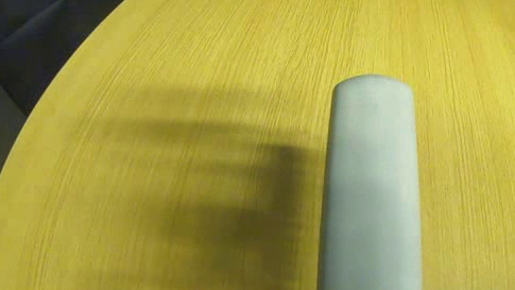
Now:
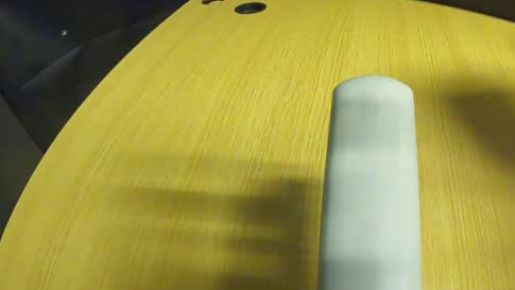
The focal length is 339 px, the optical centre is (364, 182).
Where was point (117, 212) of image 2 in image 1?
[108, 189]
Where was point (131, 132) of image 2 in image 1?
[121, 96]
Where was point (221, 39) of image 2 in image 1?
out of view
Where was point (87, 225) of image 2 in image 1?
[76, 204]
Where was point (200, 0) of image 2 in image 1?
out of view
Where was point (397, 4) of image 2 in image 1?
out of view
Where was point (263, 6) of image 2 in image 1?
out of view
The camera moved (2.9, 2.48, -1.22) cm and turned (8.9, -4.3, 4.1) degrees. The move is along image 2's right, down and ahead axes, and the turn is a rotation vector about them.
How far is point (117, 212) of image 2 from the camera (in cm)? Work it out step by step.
Same point in image 1: (108, 189)
Lens distortion: too large to triangulate
Estimated depth ≈ 23.5 cm
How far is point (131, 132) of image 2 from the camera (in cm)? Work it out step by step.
Same point in image 1: (121, 96)
Lens distortion: too large to triangulate
Estimated depth ≈ 28.8 cm
